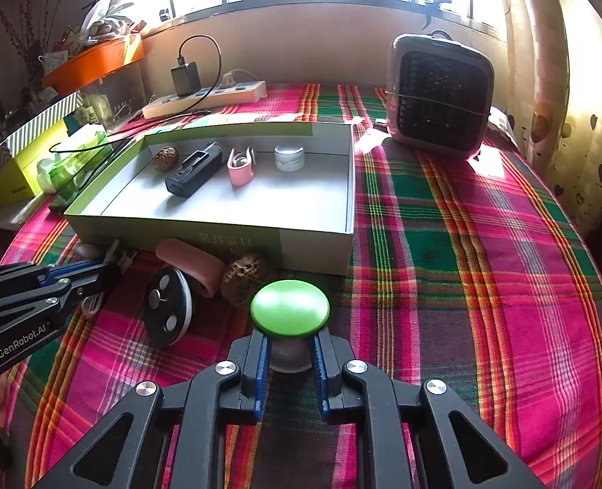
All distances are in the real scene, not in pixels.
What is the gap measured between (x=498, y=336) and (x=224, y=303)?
0.171 metres

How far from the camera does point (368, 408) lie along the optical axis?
0.059 metres

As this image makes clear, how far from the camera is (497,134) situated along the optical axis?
13.03 inches

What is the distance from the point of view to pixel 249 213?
19.6 centimetres

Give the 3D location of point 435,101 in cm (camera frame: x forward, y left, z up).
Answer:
(20.8, -13.7, 14.4)

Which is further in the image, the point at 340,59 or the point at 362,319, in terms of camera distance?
the point at 340,59

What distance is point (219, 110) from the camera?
1.258ft

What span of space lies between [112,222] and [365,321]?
18.3 centimetres

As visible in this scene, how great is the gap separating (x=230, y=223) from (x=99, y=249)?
144 mm

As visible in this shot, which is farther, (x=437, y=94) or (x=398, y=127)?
(x=398, y=127)

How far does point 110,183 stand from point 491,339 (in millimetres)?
351

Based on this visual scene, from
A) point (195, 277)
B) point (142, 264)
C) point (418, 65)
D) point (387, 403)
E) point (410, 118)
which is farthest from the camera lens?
point (410, 118)

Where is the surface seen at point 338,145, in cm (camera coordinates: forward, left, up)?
(24.1, -3.7, 9.7)

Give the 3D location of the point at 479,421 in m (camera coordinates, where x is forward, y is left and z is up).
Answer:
(0.047, -0.051, -0.049)

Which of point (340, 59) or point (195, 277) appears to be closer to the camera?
point (195, 277)

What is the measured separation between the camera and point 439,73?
19.0 centimetres

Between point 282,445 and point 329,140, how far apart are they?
0.244 meters

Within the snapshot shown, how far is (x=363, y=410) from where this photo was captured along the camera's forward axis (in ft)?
0.200

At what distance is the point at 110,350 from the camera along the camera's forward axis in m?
0.121

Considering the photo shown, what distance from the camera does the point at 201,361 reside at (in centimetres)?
12.2

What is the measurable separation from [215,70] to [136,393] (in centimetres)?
65.9

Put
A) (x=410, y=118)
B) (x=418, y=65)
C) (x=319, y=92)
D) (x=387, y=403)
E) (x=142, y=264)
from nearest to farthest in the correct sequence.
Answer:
(x=387, y=403)
(x=142, y=264)
(x=418, y=65)
(x=410, y=118)
(x=319, y=92)

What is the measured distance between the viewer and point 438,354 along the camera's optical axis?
4.68 inches
